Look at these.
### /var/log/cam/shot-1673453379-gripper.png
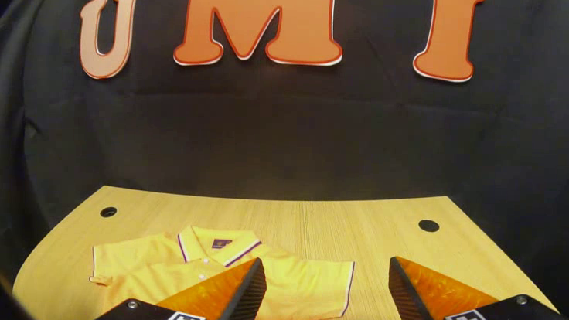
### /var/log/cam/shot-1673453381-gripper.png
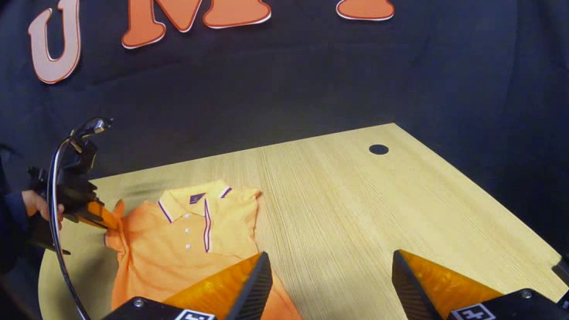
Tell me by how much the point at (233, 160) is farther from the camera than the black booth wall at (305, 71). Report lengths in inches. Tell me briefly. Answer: 3.5 inches.
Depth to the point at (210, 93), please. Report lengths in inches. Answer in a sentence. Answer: It's about 22.5 inches away.
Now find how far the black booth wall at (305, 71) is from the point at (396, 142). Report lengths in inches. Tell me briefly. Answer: 12.7 inches
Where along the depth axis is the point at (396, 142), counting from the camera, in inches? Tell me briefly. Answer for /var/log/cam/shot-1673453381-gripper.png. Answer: 24.4 inches or so.
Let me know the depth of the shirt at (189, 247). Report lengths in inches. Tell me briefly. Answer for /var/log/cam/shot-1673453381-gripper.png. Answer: Roughly 15.4 inches.
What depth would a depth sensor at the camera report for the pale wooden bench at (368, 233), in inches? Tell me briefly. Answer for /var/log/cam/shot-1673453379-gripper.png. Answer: Roughly 18.7 inches.
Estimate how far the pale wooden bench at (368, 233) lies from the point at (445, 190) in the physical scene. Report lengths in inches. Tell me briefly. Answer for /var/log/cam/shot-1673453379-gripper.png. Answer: Estimated: 11.7 inches.
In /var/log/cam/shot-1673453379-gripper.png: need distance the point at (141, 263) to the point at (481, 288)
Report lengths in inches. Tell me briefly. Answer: Straight line: 23.9 inches.
